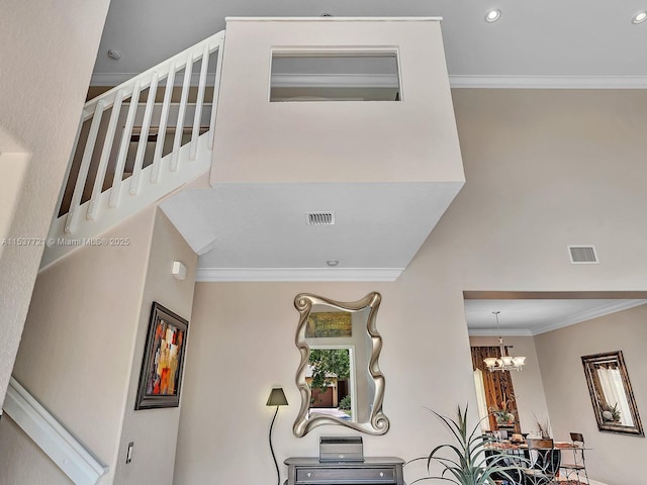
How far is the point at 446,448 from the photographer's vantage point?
3.55m

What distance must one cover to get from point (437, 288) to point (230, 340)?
2.15 m

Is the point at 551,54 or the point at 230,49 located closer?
the point at 230,49

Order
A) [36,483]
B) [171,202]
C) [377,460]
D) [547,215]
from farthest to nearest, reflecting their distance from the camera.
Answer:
[547,215]
[377,460]
[171,202]
[36,483]

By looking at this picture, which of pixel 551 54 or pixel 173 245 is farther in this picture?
pixel 551 54

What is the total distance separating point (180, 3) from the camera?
12.3ft

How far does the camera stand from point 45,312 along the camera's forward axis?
2.28m

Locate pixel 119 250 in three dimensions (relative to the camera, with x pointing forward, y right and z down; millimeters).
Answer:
(2455, -1269, 47)

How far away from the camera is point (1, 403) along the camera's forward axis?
143 cm

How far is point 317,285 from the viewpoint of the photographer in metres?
4.14

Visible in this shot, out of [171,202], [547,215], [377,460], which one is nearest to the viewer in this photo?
[171,202]

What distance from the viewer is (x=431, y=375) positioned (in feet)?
12.5

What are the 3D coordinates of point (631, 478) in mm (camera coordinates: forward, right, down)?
(5855, 4573, 3507)

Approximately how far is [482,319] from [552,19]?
18.3 ft

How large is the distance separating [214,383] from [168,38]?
138 inches

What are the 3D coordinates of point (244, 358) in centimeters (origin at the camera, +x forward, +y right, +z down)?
(388, -78, 114)

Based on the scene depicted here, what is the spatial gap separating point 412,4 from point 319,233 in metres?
2.39

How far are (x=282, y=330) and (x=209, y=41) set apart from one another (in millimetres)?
2652

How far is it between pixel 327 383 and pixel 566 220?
10.0ft

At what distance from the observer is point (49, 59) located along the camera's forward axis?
1.72 meters

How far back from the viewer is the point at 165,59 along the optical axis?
425 cm

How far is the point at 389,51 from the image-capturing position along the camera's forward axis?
2996 mm
